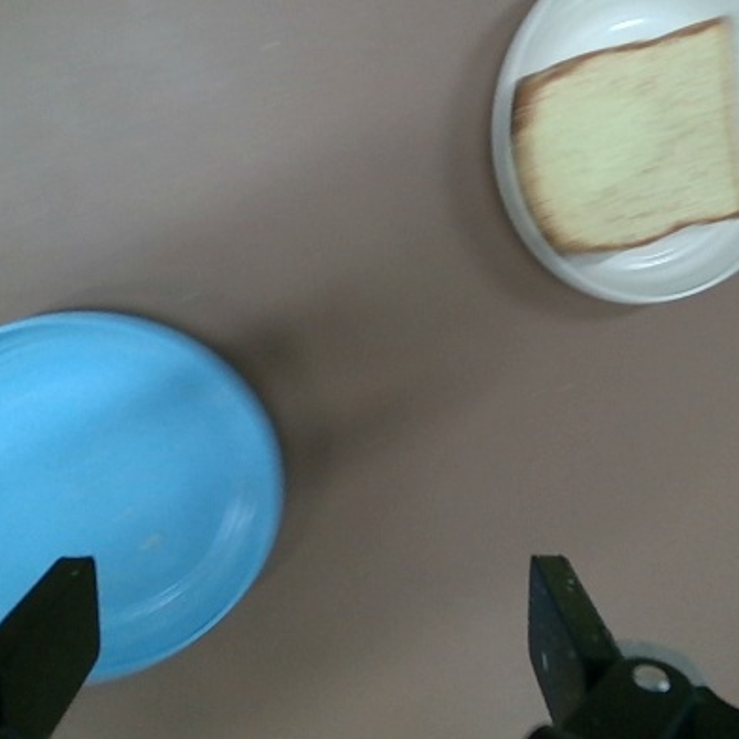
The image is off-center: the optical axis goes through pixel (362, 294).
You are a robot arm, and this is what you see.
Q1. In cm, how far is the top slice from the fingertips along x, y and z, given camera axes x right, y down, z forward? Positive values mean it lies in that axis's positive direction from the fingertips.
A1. [15.6, -15.0, 23.8]

